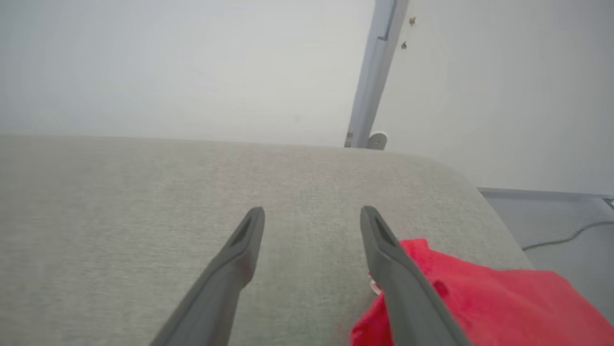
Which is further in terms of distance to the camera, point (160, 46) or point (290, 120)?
point (290, 120)

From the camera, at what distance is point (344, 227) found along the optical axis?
234mm

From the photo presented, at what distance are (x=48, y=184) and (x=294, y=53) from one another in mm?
376

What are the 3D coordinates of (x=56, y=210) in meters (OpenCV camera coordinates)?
(-0.242, 0.038, 0.218)

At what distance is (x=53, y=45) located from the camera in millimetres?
346

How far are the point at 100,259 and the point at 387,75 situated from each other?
1.840 feet

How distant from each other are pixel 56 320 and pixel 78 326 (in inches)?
0.72

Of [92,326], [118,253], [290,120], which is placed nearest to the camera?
[92,326]

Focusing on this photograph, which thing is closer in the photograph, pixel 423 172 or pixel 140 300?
pixel 140 300

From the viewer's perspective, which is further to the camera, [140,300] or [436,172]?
[436,172]

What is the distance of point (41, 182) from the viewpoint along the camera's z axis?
244mm

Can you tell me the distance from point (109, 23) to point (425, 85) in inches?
24.27

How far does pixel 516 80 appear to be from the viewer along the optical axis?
22.23 inches

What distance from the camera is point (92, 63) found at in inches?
14.65

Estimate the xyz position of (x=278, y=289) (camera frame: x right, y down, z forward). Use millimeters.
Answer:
(-21, 91, 183)

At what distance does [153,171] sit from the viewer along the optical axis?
0.272 metres

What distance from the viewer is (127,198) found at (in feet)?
0.780

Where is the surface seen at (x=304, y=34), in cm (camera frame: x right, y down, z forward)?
(-0.2, -22.7, 38.7)

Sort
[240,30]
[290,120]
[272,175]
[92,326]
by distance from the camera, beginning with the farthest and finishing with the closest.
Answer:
[290,120] → [240,30] → [272,175] → [92,326]

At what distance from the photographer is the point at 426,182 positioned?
1.026 feet

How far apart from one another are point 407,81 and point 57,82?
0.680 m

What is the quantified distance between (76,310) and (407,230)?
28.1cm

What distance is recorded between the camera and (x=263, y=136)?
0.509 m
